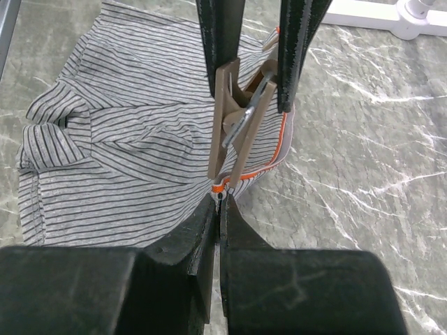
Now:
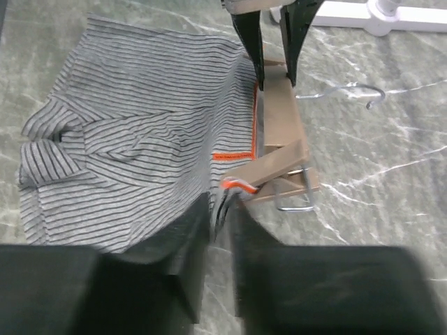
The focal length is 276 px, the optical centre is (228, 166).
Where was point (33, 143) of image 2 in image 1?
[37, 126]
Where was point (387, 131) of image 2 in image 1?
[411, 139]
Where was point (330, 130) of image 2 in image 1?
[351, 134]
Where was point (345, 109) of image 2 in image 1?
[368, 113]
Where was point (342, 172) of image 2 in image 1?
[363, 179]
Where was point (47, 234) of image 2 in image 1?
[44, 223]
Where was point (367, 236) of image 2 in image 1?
[386, 249]
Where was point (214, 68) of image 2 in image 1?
hidden
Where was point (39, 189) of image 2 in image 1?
[40, 175]
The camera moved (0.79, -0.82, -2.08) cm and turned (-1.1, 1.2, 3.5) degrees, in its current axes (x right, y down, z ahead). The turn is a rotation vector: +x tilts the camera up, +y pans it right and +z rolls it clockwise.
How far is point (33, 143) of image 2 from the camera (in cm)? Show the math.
In image 1: (37, 126)
Lens distortion: small
With the camera's turn undone = (37, 126) rotated by (1.1, -1.2, -3.5) degrees = (26, 132)
Disparity in y = 132 − 143 = -11 px
Pixels from centre = 132 − 166 = -34 px
Depth = (focal length × move down − pixels from centre × move ahead) / disparity = (276 × (-0.82) − (-34) × (-2.08)) / (-11) = (-226.32 − 70.72) / (-11) = -297.04 / (-11) = 27.0 cm
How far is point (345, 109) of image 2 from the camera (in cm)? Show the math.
In image 1: (368, 113)
Lens distortion: small
With the camera's turn undone = (368, 113) rotated by (1.1, -1.2, -3.5) degrees = (358, 100)
Disparity in x = 358 − 345 = 13 px
Pixels from centre = 358 − 228 = 130 px
Depth = (focal length × move right − pixels from centre × move ahead) / disparity = (276 × 0.79 − 130 × (-2.08)) / 13 = (218.04 − (-270.4)) / 13 = 488.44 / 13 = 37.6 cm
